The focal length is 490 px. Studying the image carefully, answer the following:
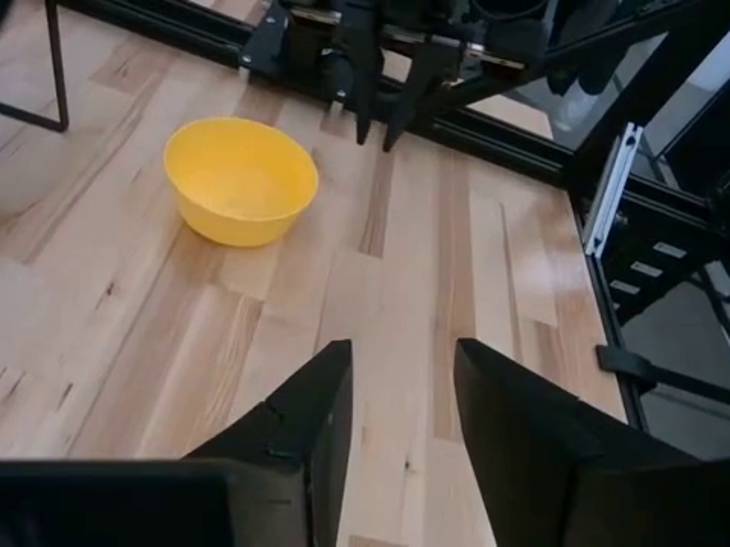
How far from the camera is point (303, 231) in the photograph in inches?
16.88

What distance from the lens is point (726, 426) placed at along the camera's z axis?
1.749m

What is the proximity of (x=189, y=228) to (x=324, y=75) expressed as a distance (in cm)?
26.4

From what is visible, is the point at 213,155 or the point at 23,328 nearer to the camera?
the point at 23,328

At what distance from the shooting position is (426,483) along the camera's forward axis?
322 mm

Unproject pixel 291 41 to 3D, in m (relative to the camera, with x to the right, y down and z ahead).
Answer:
(-0.080, -0.251, 0.533)

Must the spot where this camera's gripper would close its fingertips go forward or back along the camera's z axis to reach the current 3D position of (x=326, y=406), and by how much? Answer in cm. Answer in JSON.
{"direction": "back", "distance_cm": 3.7}

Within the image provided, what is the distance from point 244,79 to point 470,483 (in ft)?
1.514

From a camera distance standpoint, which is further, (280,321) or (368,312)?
(368,312)

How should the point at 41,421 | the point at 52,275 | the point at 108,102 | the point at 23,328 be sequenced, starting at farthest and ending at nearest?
the point at 108,102 → the point at 52,275 → the point at 23,328 → the point at 41,421

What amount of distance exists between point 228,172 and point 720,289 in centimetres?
255.6

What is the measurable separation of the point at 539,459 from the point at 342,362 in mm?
38

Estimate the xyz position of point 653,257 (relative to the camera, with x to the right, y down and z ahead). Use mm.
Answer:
(397, -22, 676)

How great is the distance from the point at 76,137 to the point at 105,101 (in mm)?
59

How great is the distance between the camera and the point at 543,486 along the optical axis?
0.220 ft

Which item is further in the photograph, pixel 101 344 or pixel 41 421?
pixel 101 344

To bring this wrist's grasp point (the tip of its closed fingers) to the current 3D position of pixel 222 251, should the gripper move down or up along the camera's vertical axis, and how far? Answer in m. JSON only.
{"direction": "up", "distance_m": 0.037}

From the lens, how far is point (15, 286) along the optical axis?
1.031ft

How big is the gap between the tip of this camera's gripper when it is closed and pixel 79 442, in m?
0.245

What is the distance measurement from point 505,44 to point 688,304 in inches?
90.44

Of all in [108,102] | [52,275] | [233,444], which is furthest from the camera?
[108,102]

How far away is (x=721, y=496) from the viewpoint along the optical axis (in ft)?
0.127

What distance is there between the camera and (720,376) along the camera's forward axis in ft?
6.268

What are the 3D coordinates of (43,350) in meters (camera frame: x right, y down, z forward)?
(-0.195, 0.047, 0.295)

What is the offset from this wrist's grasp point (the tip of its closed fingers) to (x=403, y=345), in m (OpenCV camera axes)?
(0.020, 0.037, 0.277)

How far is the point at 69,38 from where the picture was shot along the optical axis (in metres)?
0.490

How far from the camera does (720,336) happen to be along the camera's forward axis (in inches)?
81.93
